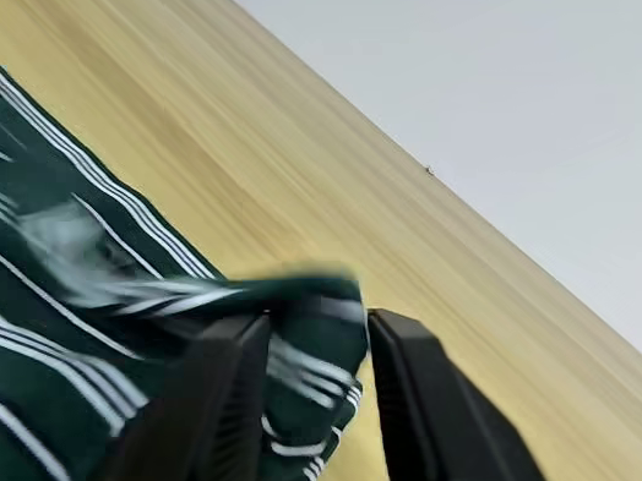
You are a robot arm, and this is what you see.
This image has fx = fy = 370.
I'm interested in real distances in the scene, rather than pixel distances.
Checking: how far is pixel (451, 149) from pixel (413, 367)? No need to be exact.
roughly 44cm

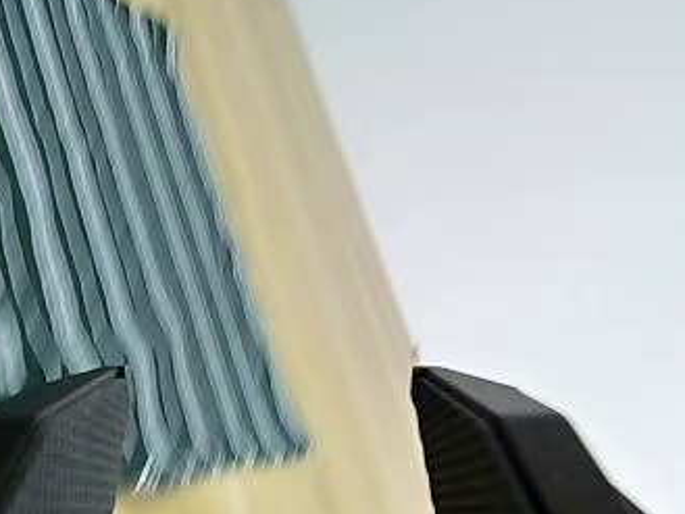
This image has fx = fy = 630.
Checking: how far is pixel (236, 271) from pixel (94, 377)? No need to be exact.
roughly 28cm

